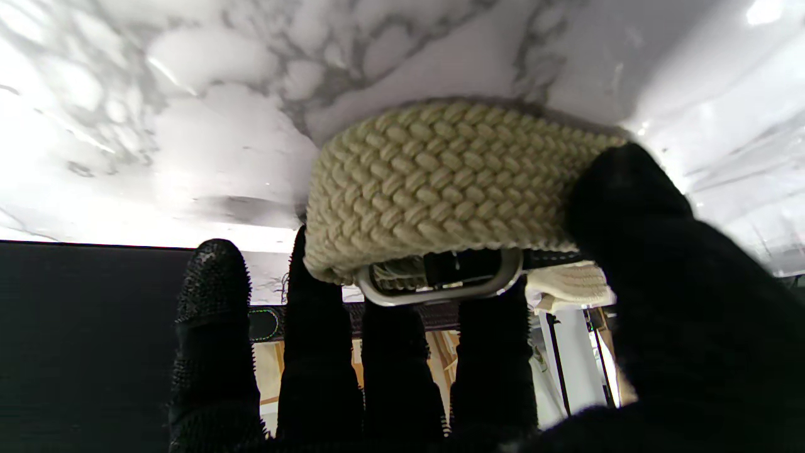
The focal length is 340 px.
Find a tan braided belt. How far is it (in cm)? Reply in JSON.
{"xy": [445, 177], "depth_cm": 7.2}
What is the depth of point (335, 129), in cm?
8.3
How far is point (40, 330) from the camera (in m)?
0.122
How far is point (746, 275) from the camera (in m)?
0.051
